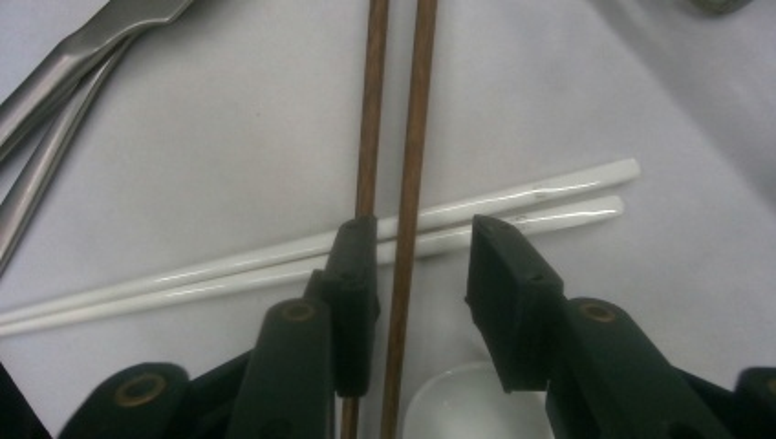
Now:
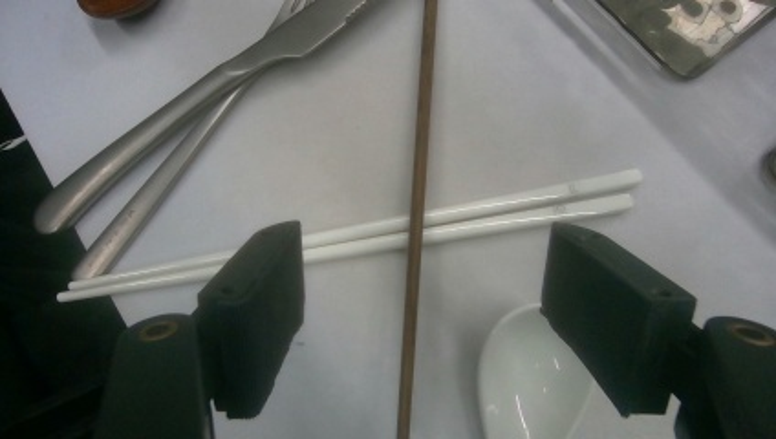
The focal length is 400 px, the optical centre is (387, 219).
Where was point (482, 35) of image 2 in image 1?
out of view
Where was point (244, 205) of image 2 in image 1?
[126, 226]
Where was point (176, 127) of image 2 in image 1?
[24, 131]
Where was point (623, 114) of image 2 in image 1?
[621, 75]
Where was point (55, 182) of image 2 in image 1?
out of view
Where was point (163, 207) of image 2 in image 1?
[32, 232]
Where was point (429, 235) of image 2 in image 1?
hidden
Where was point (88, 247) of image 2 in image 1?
out of view
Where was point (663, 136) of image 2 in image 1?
[677, 105]
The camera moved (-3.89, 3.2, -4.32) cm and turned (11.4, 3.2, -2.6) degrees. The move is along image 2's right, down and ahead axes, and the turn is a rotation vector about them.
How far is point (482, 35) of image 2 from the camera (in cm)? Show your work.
In image 1: out of view, so can't triangulate
Estimated depth ≈ 19.6 cm
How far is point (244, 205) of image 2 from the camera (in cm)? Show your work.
In image 1: (126, 226)
Lens distortion: small
Without the rotation = (126, 226) rotated by (-11.4, -3.2, 2.6) degrees = (85, 296)
Parallax in x = 85 - 244 = -159 px
Pixels from centre = 85 - 387 = -302 px
Depth = (focal length · move right - pixels from centre · move ahead) / parallax = (400 · (-3.89) - (-302) · (-4.32)) / (-159) = (-1556 - 1304.64) / (-159) = -2860.64 / (-159) = 18.0 cm
